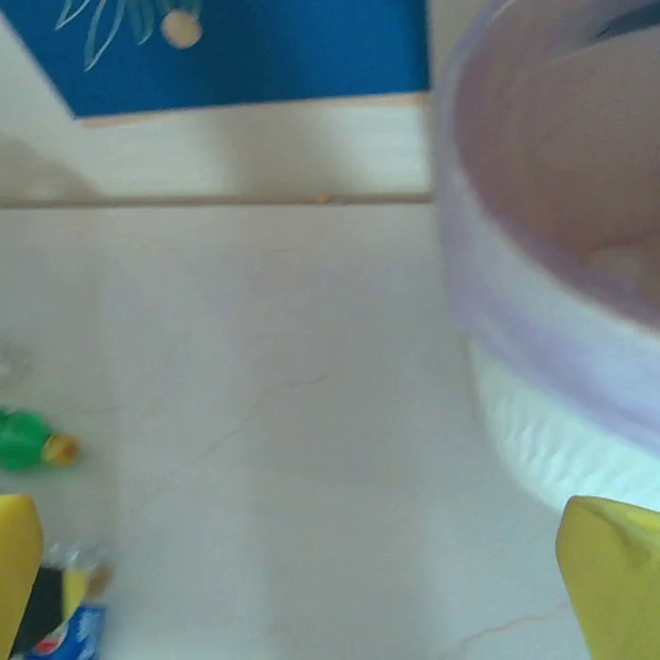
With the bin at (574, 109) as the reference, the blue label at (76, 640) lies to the left in the picture.
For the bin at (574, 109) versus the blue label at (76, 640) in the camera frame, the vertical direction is up.
